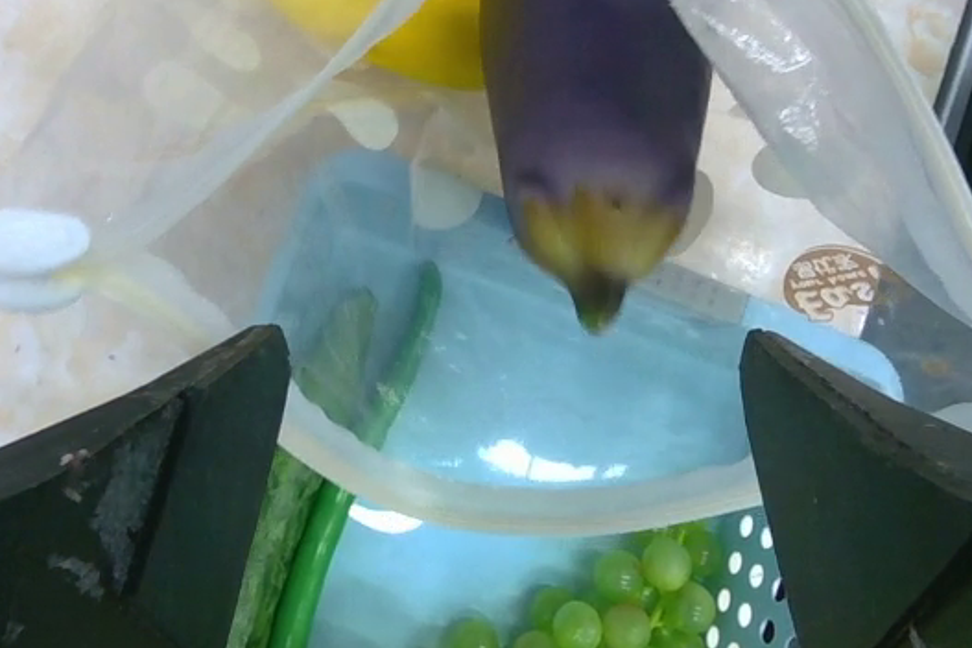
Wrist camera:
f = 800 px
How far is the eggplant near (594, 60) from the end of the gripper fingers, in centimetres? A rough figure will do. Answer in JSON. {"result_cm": 9}
